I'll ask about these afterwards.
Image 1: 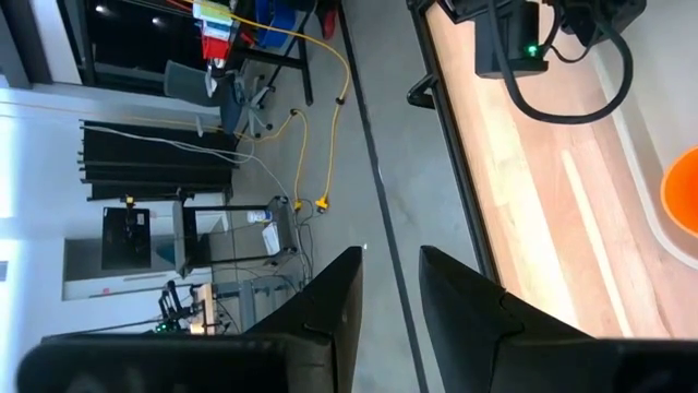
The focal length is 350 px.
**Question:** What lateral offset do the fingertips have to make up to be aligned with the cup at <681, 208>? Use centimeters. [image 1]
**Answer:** right by 28.1 cm

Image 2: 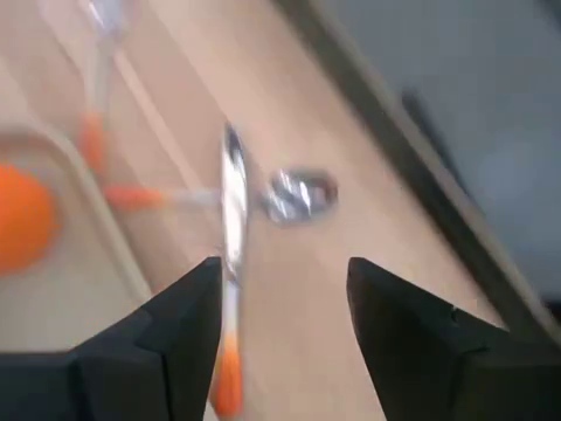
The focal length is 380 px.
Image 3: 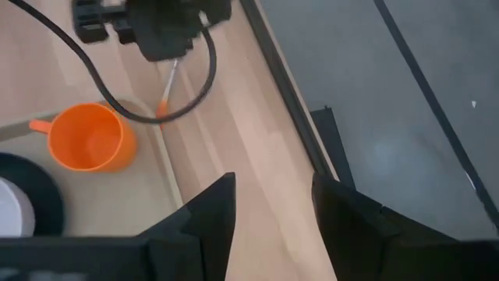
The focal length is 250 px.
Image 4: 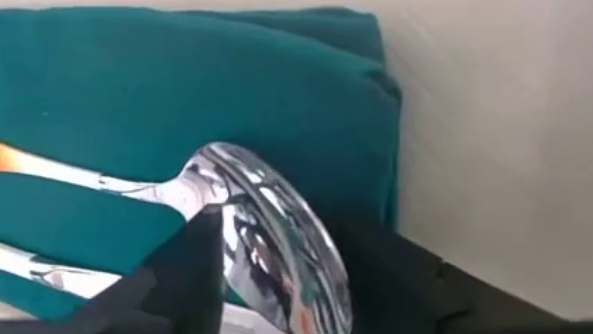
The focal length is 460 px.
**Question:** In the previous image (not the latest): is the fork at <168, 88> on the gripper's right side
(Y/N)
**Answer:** N

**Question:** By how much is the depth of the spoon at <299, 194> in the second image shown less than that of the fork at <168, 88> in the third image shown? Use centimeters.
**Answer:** 10.4 cm

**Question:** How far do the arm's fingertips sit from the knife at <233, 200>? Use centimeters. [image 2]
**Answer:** 21.6 cm

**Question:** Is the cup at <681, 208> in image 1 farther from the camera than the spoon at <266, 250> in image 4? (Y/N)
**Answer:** Y

